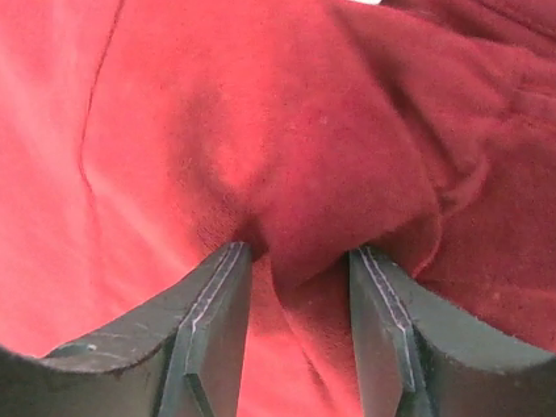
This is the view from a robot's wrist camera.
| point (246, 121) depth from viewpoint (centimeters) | 14 |
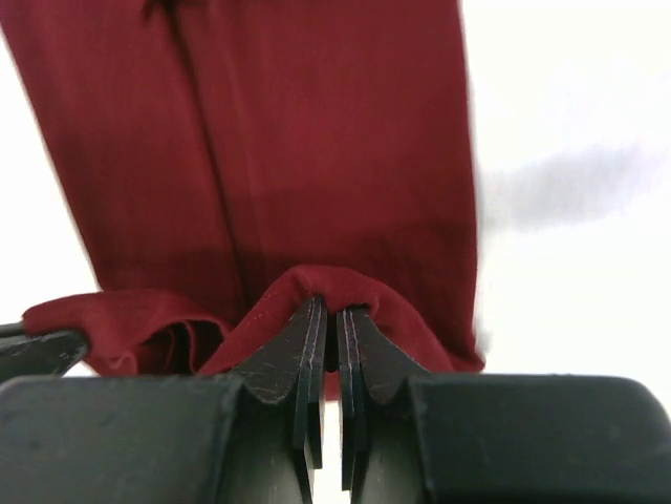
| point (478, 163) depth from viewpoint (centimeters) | 19 |
